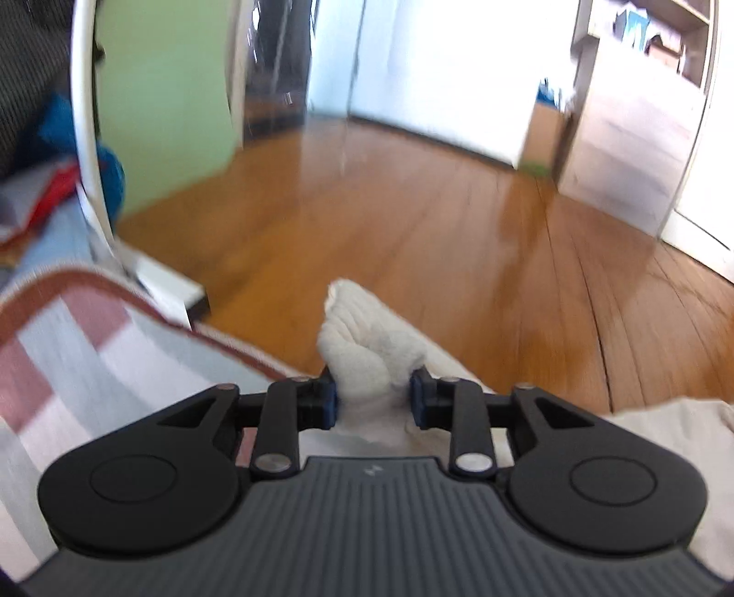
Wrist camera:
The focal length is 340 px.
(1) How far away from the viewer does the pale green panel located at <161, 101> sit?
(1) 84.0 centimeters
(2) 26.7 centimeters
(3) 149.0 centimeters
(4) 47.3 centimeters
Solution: 4
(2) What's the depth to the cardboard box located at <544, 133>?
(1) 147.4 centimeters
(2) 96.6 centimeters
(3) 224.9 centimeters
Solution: 2
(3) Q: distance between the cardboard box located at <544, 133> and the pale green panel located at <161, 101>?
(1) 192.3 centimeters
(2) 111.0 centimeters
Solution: 2
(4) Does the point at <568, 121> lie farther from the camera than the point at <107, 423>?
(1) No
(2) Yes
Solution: 2
